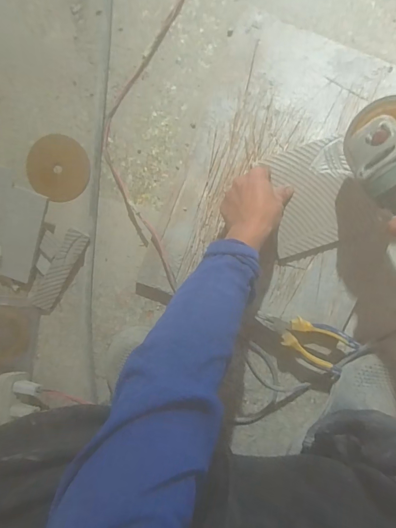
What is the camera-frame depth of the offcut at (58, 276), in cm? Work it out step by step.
Edges: (83, 233), (38, 309)
Actual size across the view: about 14.4 cm
Size in the image = sqrt((83 - 38)^2 + (309 - 233)^2) = 88 px
Focal length: about 350 px
Distance from the camera = focal length * actual size / size in the image = 350 * 14.4 / 88 = 57.3 cm
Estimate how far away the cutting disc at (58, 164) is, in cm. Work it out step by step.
Edges: (58, 133), (58, 203)
Actual size across the view: about 11.1 cm
Size in the image = 203 - 133 = 70 px
Distance from the camera = focal length * actual size / size in the image = 350 * 11.1 / 70 = 55.5 cm
